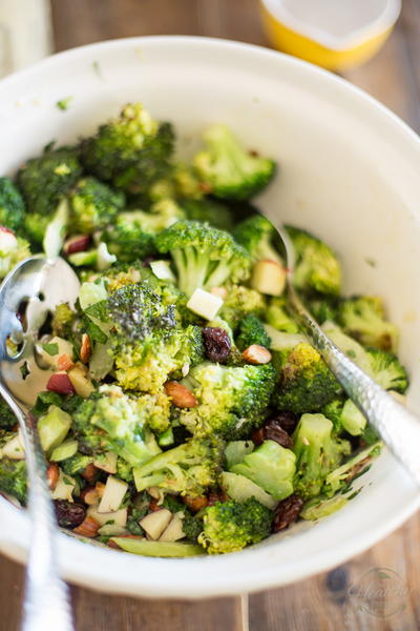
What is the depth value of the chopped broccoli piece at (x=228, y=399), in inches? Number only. 14.9
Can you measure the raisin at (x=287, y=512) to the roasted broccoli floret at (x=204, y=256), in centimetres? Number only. 11.7
